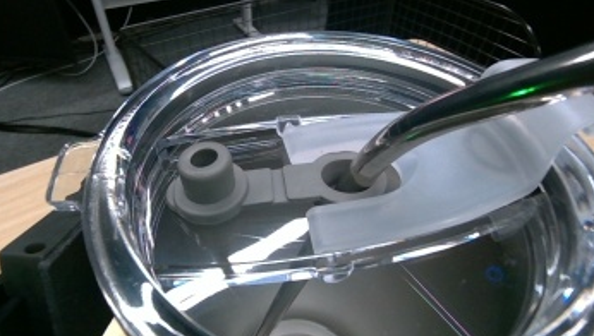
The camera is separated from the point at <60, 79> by 172.5 centimeters.
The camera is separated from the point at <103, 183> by 7.8 centimeters.
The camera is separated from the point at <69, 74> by 176.1 centimeters.
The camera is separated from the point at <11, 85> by 167.9 centimeters.
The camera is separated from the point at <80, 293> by 7.1 centimeters.
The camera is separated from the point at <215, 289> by 7.4 centimeters.
